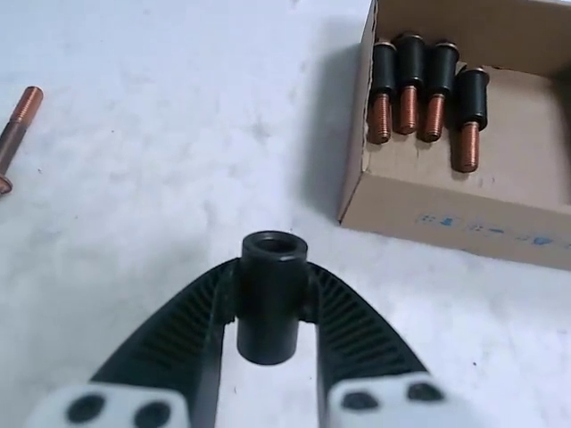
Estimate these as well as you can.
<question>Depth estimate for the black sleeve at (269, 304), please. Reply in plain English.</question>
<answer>Maybe 120 mm.</answer>
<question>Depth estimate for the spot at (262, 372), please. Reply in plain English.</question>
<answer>Maybe 177 mm.</answer>
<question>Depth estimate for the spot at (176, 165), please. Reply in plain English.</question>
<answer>Maybe 228 mm.</answer>
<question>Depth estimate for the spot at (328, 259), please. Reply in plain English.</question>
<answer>Maybe 203 mm.</answer>
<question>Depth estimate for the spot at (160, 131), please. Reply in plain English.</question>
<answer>Maybe 239 mm.</answer>
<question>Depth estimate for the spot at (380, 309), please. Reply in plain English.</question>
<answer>Maybe 192 mm.</answer>
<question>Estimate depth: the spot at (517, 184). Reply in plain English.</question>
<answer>That's 229 mm.</answer>
